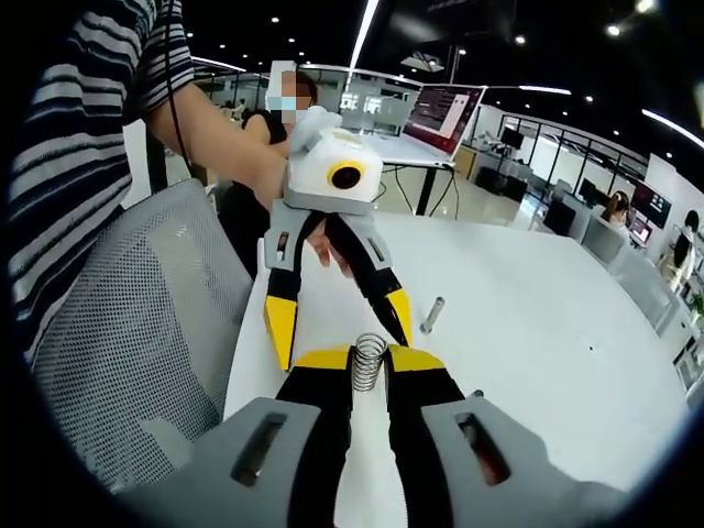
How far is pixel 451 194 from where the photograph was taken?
11.342 feet

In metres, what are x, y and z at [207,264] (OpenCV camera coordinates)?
(-0.187, 0.014, 0.238)

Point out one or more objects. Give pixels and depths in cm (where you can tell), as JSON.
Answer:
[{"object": "spring", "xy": [371, 361], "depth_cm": 11.4}, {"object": "mesh chair", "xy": [122, 364]}]

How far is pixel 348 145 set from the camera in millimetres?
159

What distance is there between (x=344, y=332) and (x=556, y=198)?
478.1 cm

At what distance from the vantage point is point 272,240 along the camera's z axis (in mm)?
166

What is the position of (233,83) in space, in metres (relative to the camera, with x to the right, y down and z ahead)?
(-2.999, -3.970, 3.761)

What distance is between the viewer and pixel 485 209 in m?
3.212

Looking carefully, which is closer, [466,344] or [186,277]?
[186,277]

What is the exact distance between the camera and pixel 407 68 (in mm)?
4180

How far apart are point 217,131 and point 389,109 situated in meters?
5.529

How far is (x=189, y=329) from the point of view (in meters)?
0.187

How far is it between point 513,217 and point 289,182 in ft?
13.049

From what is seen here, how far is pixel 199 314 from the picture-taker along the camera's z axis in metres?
0.208

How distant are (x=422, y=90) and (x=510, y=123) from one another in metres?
5.636

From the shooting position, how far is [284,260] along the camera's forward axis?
0.538 ft

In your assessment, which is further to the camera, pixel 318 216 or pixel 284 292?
pixel 318 216

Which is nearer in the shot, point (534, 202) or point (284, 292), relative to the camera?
point (284, 292)
